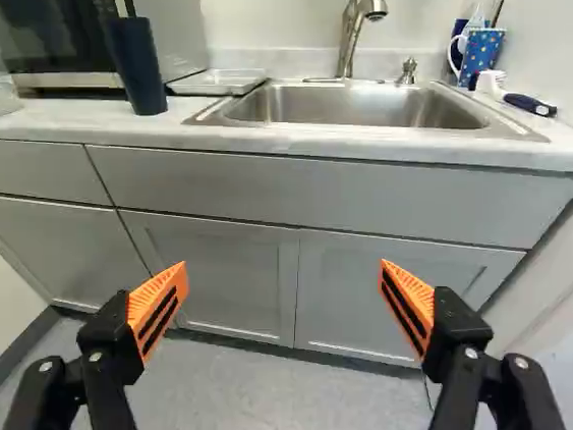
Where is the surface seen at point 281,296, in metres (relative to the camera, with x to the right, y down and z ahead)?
(-0.014, 0.230, 0.688)

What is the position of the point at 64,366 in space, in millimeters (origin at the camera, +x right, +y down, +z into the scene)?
(-97, 66, 102)

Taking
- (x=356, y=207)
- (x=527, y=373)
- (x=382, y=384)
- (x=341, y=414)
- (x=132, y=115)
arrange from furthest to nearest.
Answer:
(x=382, y=384), (x=341, y=414), (x=132, y=115), (x=356, y=207), (x=527, y=373)

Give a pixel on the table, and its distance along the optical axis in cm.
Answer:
(53, 120), 48.9 cm

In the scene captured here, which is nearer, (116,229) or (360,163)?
(360,163)

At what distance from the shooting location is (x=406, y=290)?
5.61 inches

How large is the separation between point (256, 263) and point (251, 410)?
1.720 ft

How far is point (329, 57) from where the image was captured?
83.5 centimetres

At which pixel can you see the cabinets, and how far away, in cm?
(217,271), 67.0 cm

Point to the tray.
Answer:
(219,83)

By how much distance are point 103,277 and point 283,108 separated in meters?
0.841

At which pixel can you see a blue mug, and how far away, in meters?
(482, 54), 0.648 meters

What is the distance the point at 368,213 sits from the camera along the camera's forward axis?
1.562 feet

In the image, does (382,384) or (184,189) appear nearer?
(184,189)

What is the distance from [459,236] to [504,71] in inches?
19.95

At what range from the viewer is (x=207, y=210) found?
0.533m

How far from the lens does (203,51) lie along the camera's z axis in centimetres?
82.1

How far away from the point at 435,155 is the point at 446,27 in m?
0.672

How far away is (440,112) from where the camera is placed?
652 millimetres

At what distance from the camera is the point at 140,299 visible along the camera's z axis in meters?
0.133

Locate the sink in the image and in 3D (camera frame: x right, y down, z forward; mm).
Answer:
(353, 107), at (218, -349, 790)

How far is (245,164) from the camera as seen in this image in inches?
17.73
